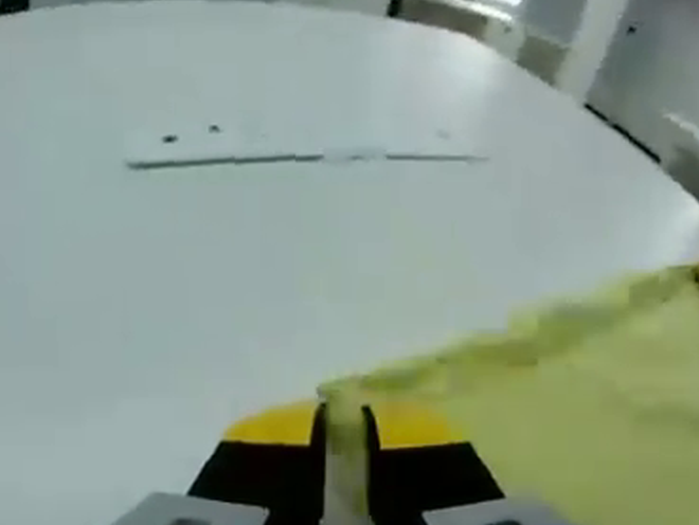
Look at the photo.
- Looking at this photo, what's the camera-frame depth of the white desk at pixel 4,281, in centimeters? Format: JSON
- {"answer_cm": 13.4}
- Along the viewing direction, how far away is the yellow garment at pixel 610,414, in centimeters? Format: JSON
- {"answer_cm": 15.5}
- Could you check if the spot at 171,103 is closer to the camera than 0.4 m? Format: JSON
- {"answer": true}
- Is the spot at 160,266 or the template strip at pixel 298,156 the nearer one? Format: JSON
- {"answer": "spot at 160,266"}
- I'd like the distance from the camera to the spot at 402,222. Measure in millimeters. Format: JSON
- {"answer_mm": 232}
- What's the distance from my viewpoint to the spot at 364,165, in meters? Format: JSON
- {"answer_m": 0.270}
